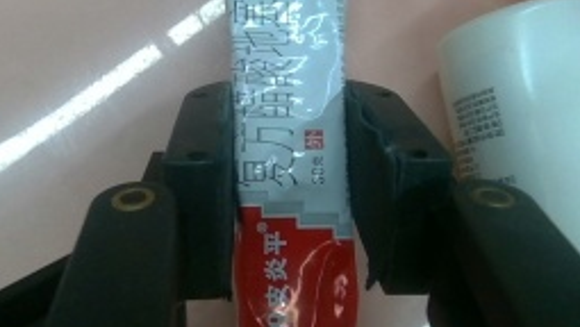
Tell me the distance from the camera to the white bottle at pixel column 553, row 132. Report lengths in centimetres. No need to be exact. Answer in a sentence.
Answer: The white bottle at pixel column 553, row 132 has a depth from the camera of 8 cm.
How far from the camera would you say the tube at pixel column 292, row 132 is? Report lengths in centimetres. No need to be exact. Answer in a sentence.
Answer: The tube at pixel column 292, row 132 has a depth from the camera of 9 cm.
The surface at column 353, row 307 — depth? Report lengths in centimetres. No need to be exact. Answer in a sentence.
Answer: The camera is separated from the surface at column 353, row 307 by 9 cm.
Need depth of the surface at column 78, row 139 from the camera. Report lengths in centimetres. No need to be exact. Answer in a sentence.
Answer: The z-distance from the camera to the surface at column 78, row 139 is 11 cm.
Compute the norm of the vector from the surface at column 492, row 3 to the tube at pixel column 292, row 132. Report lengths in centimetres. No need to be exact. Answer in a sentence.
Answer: The estimated distance from the tube at pixel column 292, row 132 to the surface at column 492, row 3 is 6 cm.
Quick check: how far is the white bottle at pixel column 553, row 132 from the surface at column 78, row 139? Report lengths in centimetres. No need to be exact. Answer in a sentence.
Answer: As the crow flies, the white bottle at pixel column 553, row 132 to the surface at column 78, row 139 is 9 cm.
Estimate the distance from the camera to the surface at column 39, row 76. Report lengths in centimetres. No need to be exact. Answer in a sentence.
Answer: Measured from the camera, the surface at column 39, row 76 is 11 cm away.
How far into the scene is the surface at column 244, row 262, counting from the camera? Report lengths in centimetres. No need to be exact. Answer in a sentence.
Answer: The depth of the surface at column 244, row 262 is 9 cm.
